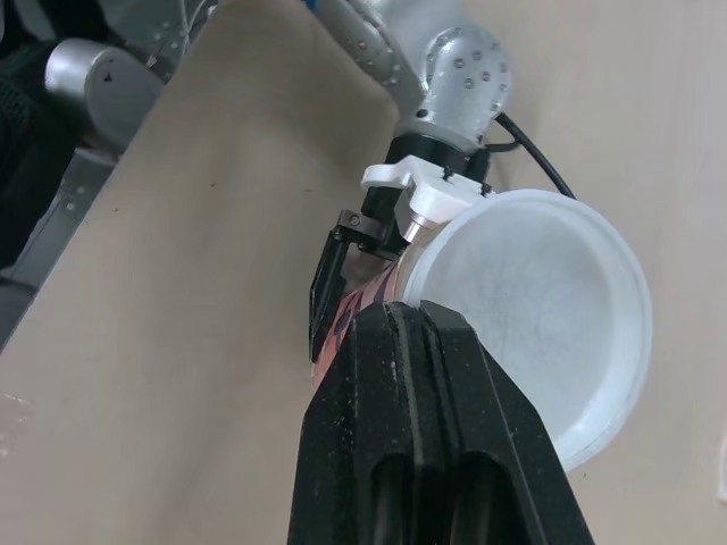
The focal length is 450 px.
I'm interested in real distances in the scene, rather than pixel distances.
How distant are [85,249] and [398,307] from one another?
0.219m

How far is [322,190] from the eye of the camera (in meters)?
0.281

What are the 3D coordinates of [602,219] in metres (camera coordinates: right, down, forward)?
(0.061, -0.014, 0.114)

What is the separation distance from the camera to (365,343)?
0.071 metres

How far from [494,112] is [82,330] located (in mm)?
253

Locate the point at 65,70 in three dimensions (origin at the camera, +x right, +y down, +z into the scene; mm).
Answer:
(-247, -168, 361)

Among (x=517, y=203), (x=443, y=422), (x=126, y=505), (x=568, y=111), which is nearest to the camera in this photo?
(x=443, y=422)

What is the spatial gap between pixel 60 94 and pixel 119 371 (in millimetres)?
272

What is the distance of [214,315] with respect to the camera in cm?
24.7

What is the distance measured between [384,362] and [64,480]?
223 mm

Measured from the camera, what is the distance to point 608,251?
116mm

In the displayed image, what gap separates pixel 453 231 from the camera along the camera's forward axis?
10.4 cm

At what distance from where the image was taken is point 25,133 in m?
0.351

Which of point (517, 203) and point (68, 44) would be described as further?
point (68, 44)

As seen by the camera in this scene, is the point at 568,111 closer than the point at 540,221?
No

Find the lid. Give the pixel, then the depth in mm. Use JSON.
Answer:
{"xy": [535, 301], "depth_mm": 120}

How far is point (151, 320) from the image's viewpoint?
237 mm

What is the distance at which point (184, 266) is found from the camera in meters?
0.249
